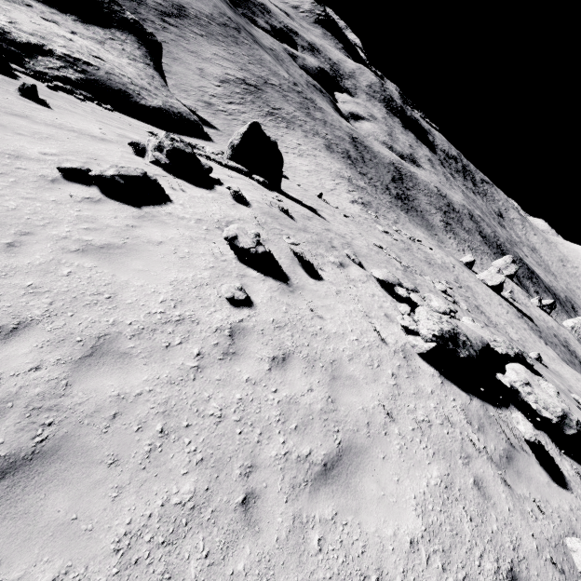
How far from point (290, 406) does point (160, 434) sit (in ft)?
6.91

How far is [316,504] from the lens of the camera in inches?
171

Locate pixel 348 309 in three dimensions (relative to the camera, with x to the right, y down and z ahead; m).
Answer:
(1.55, 0.51, 7.89)

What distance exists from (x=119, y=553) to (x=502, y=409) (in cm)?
828

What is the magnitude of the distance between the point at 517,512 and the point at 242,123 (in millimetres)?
45457

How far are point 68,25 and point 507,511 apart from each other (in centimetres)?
4063

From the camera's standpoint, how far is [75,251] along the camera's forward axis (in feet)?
19.1

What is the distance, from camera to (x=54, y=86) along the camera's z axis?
1537 centimetres

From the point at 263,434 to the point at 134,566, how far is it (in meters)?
2.07

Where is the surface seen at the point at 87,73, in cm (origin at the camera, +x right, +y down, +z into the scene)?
(-1284, -1375, 1898)

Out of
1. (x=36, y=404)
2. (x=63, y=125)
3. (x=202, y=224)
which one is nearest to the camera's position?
(x=36, y=404)

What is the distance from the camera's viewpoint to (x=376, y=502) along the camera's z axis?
4632 millimetres

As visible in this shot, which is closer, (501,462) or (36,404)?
(36,404)

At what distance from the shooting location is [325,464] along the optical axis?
4.77 meters

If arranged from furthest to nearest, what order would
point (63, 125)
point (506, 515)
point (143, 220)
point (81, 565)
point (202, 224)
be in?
point (63, 125) > point (202, 224) > point (143, 220) > point (506, 515) > point (81, 565)

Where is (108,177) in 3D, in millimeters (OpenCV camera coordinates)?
(-4604, -2867, 7594)

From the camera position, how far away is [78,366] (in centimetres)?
428

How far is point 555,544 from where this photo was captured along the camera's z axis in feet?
16.7

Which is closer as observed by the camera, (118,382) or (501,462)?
(118,382)

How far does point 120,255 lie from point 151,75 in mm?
30356

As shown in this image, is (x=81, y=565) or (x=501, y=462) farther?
(x=501, y=462)

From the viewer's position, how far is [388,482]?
16.1 feet

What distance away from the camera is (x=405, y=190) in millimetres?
76738
